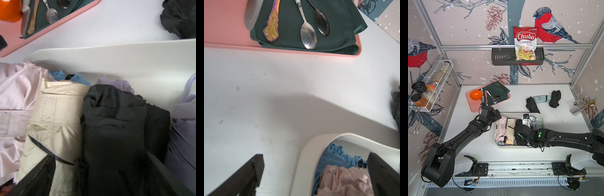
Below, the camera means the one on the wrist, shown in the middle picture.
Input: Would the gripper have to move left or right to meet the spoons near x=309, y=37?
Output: left
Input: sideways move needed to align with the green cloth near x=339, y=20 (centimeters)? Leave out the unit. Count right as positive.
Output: +5.8
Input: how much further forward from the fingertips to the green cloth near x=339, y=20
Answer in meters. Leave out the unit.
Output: 0.262
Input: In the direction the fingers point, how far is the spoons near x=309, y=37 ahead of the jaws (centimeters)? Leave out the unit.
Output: 19.6
